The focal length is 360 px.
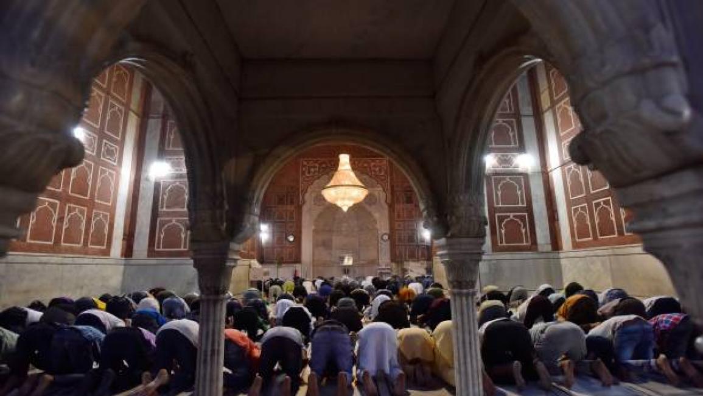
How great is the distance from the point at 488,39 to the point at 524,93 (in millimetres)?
7353

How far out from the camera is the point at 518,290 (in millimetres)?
6105

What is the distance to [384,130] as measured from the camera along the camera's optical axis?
2762 millimetres

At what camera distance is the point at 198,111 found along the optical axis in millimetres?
2186

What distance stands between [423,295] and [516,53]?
175 inches

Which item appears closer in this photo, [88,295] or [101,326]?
[101,326]

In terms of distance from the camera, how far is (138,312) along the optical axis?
3975mm

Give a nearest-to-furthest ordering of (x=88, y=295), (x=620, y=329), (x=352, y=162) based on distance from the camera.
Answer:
(x=620, y=329) → (x=88, y=295) → (x=352, y=162)

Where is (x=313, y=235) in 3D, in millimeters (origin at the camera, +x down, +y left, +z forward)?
(1434, 1469, 13633)

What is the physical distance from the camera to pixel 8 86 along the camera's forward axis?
0.65 metres

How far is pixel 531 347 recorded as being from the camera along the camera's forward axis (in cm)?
320

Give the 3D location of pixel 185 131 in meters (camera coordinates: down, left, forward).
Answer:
(-0.42, 1.04, 2.24)

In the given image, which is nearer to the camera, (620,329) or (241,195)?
(241,195)

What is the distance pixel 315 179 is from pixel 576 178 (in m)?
8.65

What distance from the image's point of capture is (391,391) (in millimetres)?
3195

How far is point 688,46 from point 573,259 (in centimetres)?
770

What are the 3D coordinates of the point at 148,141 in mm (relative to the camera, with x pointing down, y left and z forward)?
(-1296, 4678, 8188)

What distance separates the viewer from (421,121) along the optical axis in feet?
9.14

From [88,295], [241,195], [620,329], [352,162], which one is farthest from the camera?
[352,162]

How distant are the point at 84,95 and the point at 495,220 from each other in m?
8.16

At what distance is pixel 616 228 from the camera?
594cm

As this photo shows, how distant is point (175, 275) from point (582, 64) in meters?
8.38
